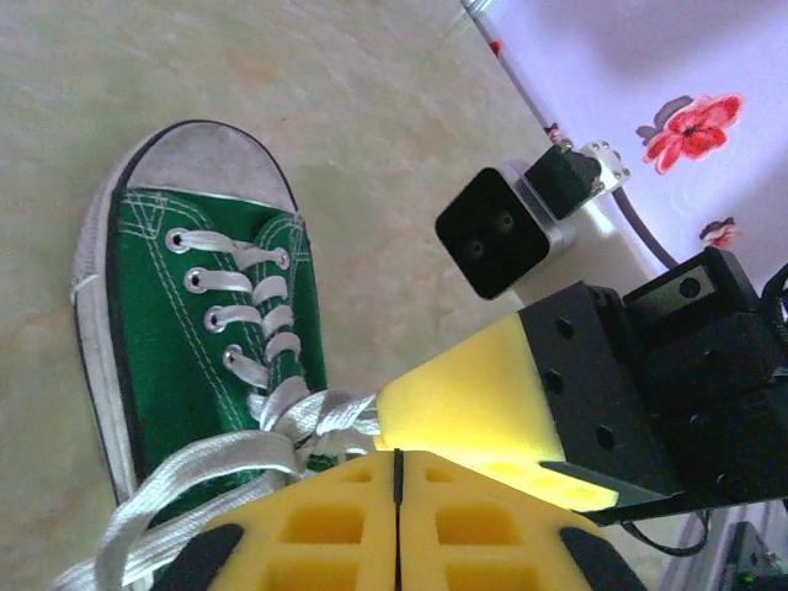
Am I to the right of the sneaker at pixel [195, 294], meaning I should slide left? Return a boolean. True
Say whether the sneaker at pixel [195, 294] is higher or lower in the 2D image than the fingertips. Higher
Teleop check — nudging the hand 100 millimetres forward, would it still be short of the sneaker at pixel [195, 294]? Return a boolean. False
